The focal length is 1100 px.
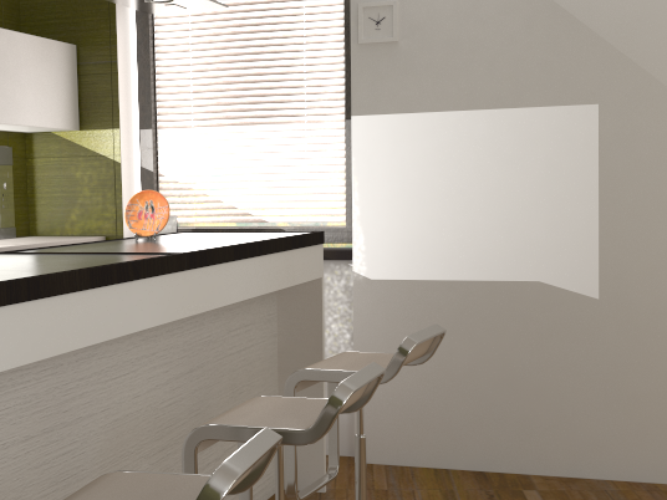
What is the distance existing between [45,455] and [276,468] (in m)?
0.63

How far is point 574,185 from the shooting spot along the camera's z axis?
4.91 meters

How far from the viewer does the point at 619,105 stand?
484cm

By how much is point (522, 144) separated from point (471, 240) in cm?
48

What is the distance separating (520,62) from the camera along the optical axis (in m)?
4.95

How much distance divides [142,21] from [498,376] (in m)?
2.55

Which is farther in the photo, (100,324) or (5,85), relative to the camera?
(5,85)

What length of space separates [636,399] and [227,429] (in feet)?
8.91

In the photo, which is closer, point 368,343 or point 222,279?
point 222,279

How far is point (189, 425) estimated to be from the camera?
151 inches

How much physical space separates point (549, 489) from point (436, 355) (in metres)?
0.79

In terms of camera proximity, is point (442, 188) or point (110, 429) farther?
point (442, 188)

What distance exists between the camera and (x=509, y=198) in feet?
16.4

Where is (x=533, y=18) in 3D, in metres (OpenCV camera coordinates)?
(0.86, -1.00, 4.92)

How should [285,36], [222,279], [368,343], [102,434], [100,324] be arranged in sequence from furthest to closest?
1. [285,36]
2. [368,343]
3. [222,279]
4. [102,434]
5. [100,324]

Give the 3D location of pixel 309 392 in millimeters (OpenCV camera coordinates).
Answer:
(-105, 615, 4736)

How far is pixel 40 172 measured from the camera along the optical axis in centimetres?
576

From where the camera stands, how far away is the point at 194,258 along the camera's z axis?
11.0 ft

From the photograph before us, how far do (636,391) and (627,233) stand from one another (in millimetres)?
691

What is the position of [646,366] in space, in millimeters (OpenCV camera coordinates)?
(1356, 509, 4875)

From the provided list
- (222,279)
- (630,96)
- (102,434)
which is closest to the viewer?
(102,434)

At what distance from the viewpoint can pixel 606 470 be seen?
4948 mm

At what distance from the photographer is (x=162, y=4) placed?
4002mm
